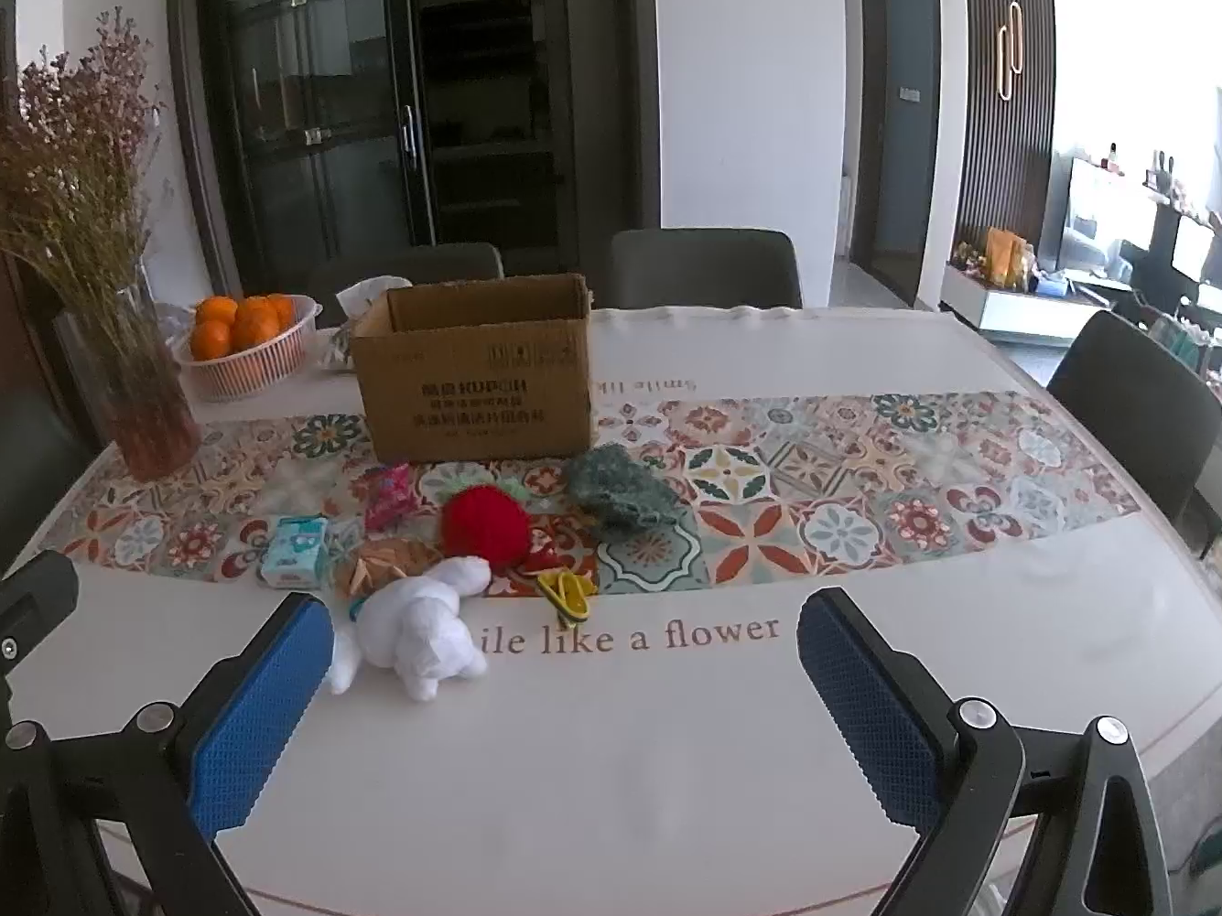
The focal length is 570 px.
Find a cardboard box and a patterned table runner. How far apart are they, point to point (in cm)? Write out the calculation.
Cardboard box: pixel (465, 369), depth: about 53.3 cm
Patterned table runner: pixel (785, 485), depth: about 53.9 cm
Offset in the image plane: about 33.9 cm
Depth offset = 53.9 - 53.3 = 0.6 cm
Straight-line distance = sqrt(offset in the image plane^2 + depth offset^2) = sqrt(33.9^2 + 0.6^2) = 33.9 cm
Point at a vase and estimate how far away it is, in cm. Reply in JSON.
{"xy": [140, 398], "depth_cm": 55.4}
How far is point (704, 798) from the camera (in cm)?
29.5
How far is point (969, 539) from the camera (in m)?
0.45
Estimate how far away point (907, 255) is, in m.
3.10
